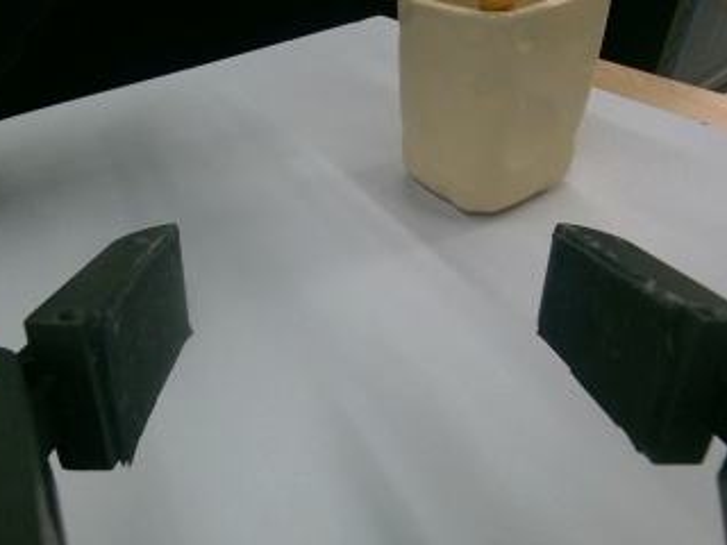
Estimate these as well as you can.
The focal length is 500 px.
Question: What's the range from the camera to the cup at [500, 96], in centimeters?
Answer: It's roughly 23.6 centimeters from the lens.

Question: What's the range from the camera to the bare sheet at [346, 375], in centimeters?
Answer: It's roughly 21.3 centimeters from the lens.

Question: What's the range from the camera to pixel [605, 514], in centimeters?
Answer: It's roughly 16.5 centimeters from the lens.

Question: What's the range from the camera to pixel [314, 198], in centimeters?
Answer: It's roughly 31.8 centimeters from the lens.

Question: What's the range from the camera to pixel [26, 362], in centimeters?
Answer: It's roughly 6.9 centimeters from the lens.

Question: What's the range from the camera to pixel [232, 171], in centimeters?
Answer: It's roughly 35.2 centimeters from the lens.

